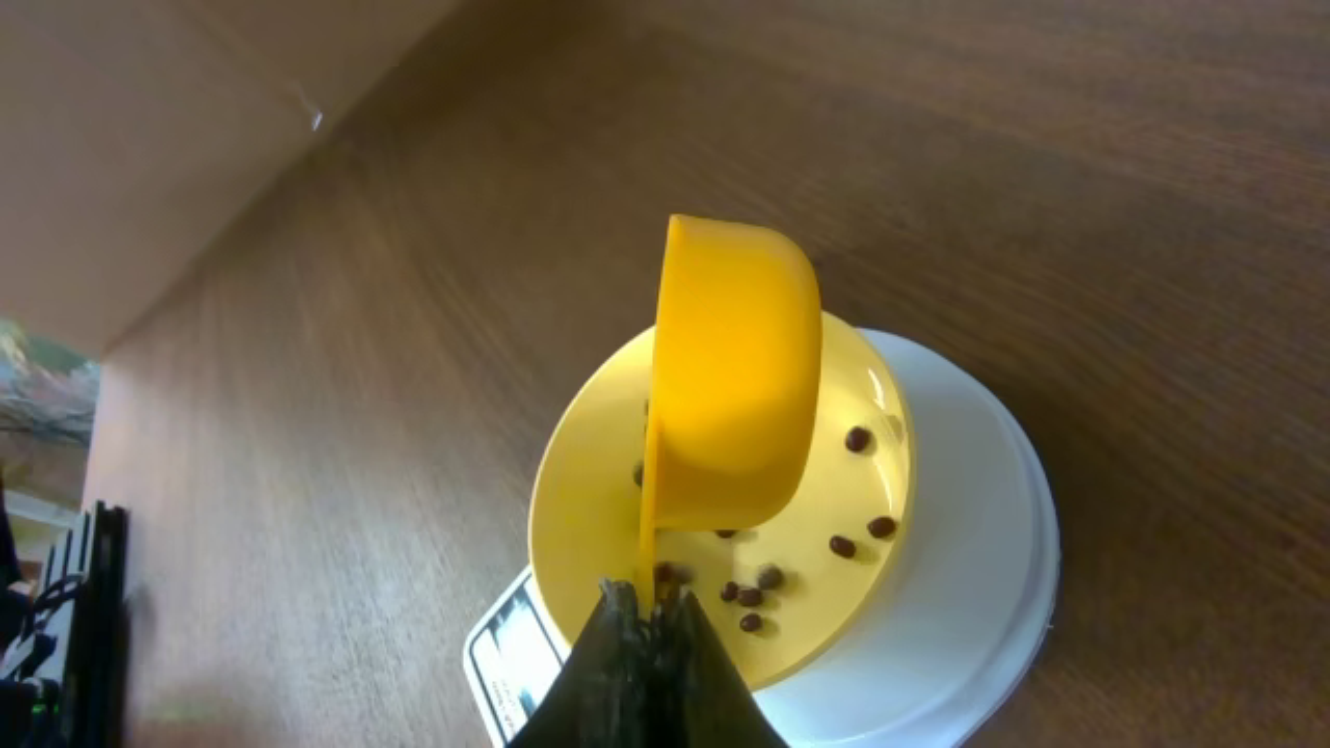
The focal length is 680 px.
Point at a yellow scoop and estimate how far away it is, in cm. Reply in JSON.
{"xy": [736, 362], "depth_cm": 11.6}
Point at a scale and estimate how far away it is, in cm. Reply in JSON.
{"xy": [911, 678], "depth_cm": 18.2}
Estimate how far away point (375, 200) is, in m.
0.632
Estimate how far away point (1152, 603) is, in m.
0.194
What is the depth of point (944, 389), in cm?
21.5
